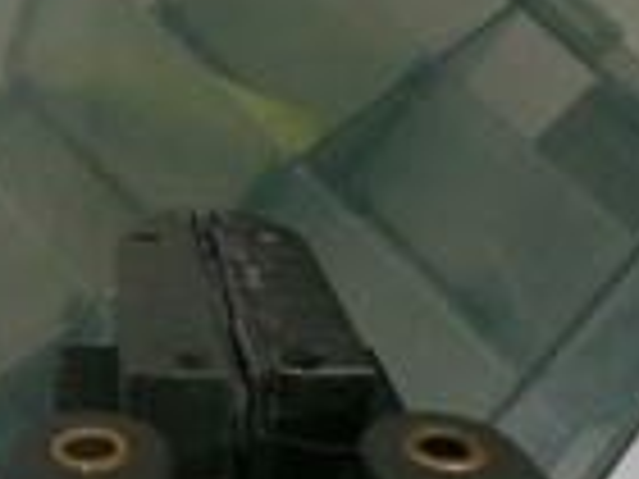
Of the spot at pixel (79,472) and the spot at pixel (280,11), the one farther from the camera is the spot at pixel (280,11).
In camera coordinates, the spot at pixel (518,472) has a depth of 7 centimetres.
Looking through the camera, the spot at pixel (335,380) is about 8 centimetres away.
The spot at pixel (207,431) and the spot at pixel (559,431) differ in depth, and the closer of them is the spot at pixel (207,431).
